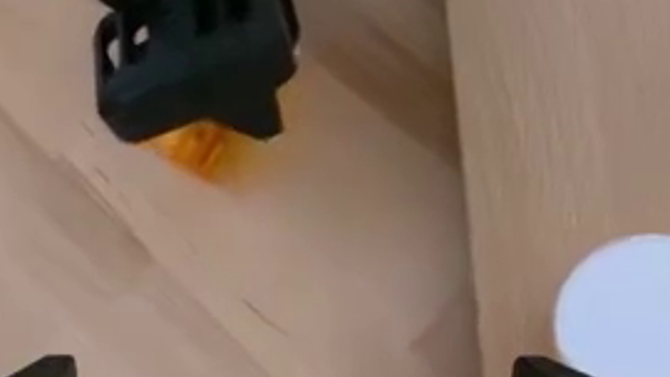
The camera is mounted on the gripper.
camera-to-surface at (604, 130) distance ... 28 centimetres.
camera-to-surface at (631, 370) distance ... 20 centimetres.
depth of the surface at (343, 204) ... 34 centimetres.
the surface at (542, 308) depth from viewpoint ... 27 centimetres.
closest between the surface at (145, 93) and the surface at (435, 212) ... The surface at (145, 93).
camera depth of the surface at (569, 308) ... 20 centimetres.
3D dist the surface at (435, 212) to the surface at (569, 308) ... 13 centimetres.
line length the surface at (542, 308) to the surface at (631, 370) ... 7 centimetres.
